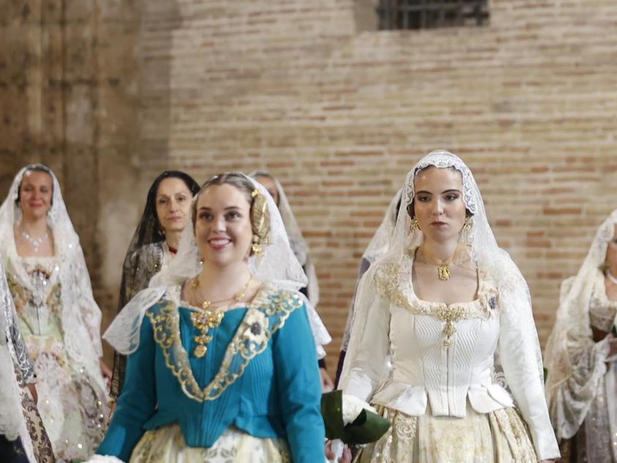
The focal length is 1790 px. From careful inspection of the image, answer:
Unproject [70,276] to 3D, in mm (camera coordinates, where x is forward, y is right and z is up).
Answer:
(7779, -1014, -197)

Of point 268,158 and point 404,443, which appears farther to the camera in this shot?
point 268,158

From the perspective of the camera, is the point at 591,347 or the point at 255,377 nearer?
the point at 255,377

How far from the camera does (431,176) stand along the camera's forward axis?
208 inches

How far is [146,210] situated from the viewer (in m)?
7.60

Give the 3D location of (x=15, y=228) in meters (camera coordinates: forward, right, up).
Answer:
(7.86, -1.26, 0.01)

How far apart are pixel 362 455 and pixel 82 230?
6852 millimetres

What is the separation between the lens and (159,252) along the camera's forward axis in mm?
7515

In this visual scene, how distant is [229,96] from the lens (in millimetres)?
11414

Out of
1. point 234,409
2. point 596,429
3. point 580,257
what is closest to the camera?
point 234,409

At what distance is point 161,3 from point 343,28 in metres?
1.38

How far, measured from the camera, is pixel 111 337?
476 cm

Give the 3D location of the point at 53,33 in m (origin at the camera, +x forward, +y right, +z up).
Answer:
(11.84, -1.64, 1.27)

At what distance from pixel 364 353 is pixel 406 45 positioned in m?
5.64

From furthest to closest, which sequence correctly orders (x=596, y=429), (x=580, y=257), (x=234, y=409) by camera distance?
(x=580, y=257) → (x=596, y=429) → (x=234, y=409)

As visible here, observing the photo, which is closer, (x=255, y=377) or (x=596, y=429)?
(x=255, y=377)

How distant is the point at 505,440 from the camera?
5107 millimetres

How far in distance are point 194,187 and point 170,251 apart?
0.33 meters

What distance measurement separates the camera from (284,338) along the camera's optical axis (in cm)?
455

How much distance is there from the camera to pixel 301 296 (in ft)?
15.5

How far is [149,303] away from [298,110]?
6530mm

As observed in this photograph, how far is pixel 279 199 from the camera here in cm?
848

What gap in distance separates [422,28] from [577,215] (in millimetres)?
1642
